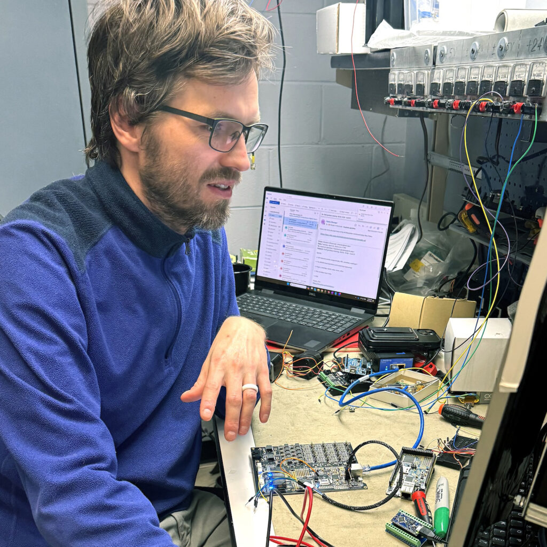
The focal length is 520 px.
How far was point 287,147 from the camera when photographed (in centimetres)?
212

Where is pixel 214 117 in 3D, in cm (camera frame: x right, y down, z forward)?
(-10, -26, 89)

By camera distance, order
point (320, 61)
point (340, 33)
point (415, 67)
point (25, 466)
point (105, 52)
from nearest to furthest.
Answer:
point (25, 466) < point (105, 52) < point (415, 67) < point (340, 33) < point (320, 61)

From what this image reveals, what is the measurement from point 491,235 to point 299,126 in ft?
3.47

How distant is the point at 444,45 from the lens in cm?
106

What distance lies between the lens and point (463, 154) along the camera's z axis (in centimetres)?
155

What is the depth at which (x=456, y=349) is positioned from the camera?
113cm

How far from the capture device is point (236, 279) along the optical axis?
1614 mm

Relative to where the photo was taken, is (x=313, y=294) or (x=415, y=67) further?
(x=313, y=294)

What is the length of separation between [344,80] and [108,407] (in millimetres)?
1448

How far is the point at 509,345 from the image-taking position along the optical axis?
34 cm

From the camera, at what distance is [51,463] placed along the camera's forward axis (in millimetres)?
672

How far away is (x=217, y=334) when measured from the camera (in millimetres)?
1041

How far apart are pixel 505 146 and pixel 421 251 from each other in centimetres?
42

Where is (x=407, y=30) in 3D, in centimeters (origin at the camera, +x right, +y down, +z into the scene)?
(34, -61, 131)

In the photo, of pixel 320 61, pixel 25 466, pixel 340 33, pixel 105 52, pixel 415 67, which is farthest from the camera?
pixel 320 61

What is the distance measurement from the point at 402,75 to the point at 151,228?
0.75 metres

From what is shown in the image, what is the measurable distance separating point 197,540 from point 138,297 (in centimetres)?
44

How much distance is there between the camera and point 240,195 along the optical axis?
2119 mm

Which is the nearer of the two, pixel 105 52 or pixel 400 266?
pixel 105 52

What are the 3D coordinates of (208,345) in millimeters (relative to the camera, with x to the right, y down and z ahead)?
(-133, 149, 1078)

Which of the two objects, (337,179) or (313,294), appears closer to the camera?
(313,294)

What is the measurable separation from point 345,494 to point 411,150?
1608mm
